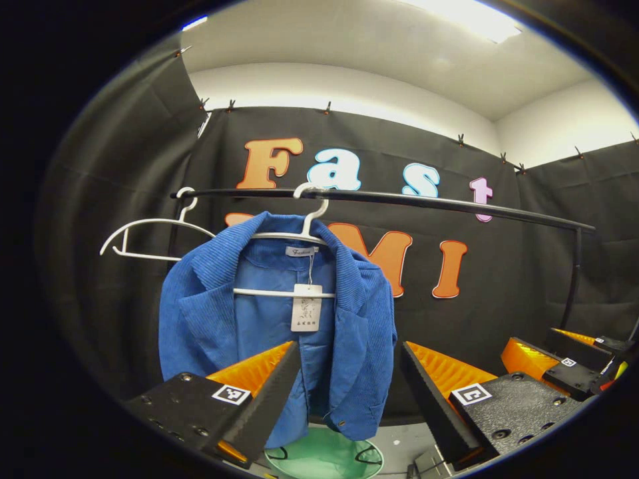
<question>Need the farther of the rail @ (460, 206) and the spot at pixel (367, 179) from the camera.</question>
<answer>the spot at pixel (367, 179)</answer>
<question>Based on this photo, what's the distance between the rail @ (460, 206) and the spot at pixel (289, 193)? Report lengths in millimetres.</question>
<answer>263mm</answer>
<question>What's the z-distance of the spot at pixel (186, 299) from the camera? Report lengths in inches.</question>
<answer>7.9in</answer>
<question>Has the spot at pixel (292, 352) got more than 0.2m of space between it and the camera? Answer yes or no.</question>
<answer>no</answer>
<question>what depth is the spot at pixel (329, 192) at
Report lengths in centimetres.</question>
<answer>31.4cm</answer>
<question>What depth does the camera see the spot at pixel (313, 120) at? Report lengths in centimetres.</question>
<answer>91.0cm</answer>
